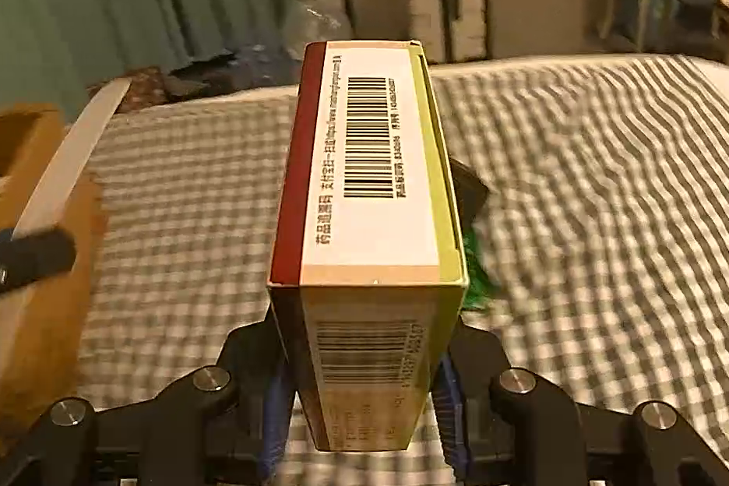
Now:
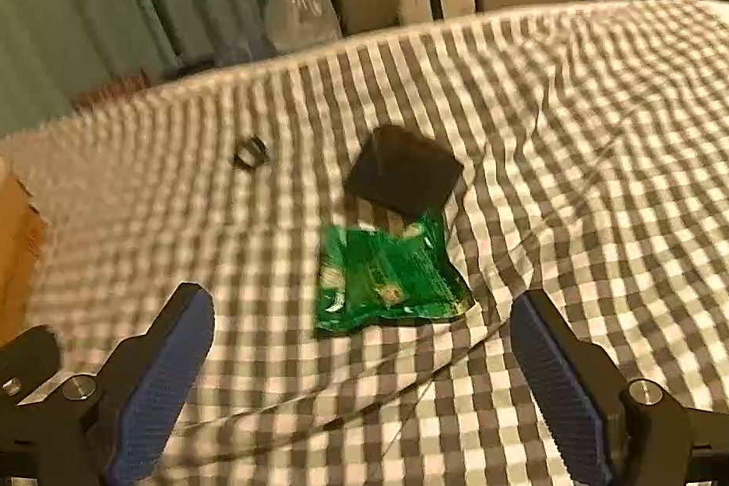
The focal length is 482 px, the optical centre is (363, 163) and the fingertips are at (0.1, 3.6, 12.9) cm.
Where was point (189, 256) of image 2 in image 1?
[261, 250]
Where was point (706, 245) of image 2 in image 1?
[674, 268]
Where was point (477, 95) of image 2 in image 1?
[503, 134]
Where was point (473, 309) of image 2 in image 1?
[498, 303]
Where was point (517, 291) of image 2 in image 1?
[532, 291]
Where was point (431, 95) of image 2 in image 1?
[465, 131]
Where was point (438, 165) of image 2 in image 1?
[469, 189]
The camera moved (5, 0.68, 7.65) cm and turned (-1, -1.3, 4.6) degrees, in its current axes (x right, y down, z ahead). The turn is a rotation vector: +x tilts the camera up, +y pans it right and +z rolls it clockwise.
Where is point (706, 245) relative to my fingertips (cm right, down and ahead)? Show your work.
Same point in image 1: (674, 268)
Lens distortion: too large to triangulate
Depth by eye ≈ 22.2 cm
Right of the camera ≈ 19.7 cm
Down from the camera ≈ 4.7 cm
From the fingertips = (right, down, depth) - fingertips = (19.7, 4.7, 22.2) - (0.1, 3.6, 12.9) = (19.6, 1.1, 9.3) cm
Is that point where the fingertips would close? no
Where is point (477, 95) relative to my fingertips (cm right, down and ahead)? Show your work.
Same point in image 1: (503, 134)
Lens distortion: small
Corrected for the turn = (503, 134) rotated by (1, 1.3, -4.6) degrees = (512, 114)
Parallax in x = 512 - 477 = 35 px
Pixels from centre = 512 - 363 = 149 px
Depth = (focal length * move right - pixels from centre * move ahead) / parallax = (482 * 5 - 149 * 7.65) / 35 = (2410 - 1139.85) / 35 = 1270.15 / 35 = 36.3 cm
Right of the camera ≈ 8.9 cm
Down from the camera ≈ -5.3 cm
From the fingertips = (right, down, depth) - fingertips = (8.9, -5.3, 36.3) - (0.1, 3.6, 12.9) = (8.8, -8.9, 23.4) cm
Is that point where the fingertips would close? no
